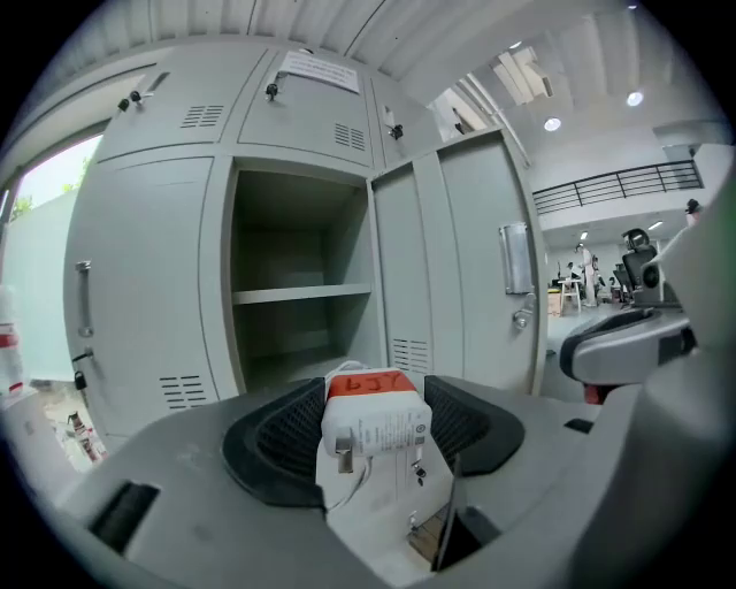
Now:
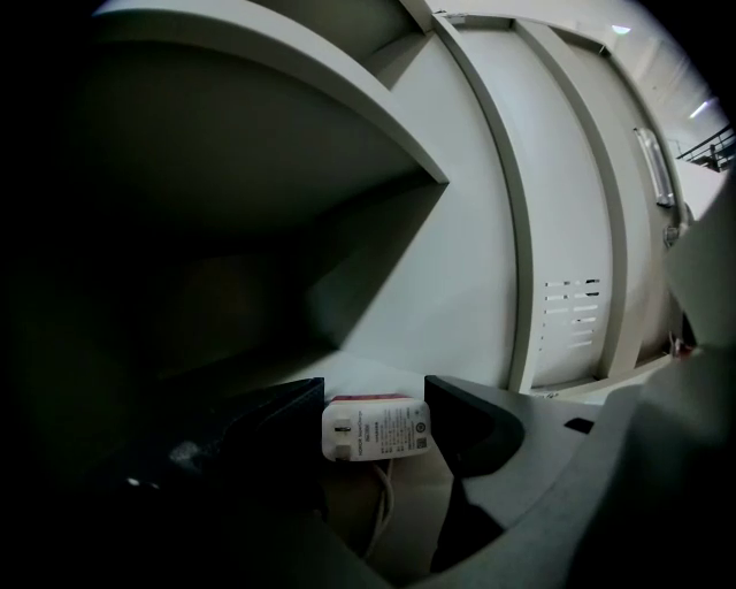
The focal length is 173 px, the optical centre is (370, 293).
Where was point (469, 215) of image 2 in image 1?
[376, 308]
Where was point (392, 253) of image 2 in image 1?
[359, 316]
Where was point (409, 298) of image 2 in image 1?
[363, 336]
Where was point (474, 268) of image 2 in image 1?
[377, 328]
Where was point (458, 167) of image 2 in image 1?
[374, 286]
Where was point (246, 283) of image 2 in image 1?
[306, 315]
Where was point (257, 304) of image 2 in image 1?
[310, 326]
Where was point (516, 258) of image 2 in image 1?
[385, 328]
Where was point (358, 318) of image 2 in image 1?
[350, 341]
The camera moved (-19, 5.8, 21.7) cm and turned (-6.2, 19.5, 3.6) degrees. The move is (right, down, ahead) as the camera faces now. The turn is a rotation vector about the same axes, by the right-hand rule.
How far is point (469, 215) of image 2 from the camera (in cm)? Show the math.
In image 1: (376, 308)
Lens distortion: too large to triangulate
Depth by eye ≈ 12.5 cm
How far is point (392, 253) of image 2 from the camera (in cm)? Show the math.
In image 1: (359, 316)
Lens distortion: small
Corrected for the turn = (359, 316) rotated by (6.2, -19.5, -3.6) degrees = (297, 301)
Parallax in x = 297 - 392 = -95 px
Pixels from centre = 297 - 370 = -73 px
Depth = (focal length × move right - pixels from centre × move ahead) / parallax = (173 × (-19) - (-73) × 21.7) / (-95) = (-3287 - (-1584.1)) / (-95) = -1702.9 / (-95) = 17.9 cm
